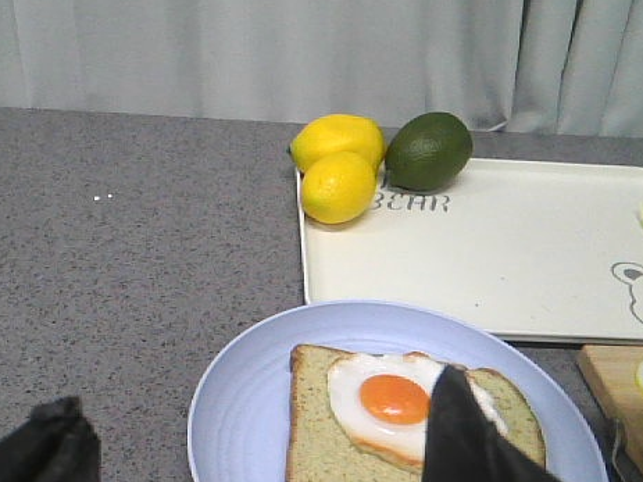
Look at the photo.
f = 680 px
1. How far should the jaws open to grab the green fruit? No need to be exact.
~0.08 m.
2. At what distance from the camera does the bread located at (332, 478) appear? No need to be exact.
~0.35 m.
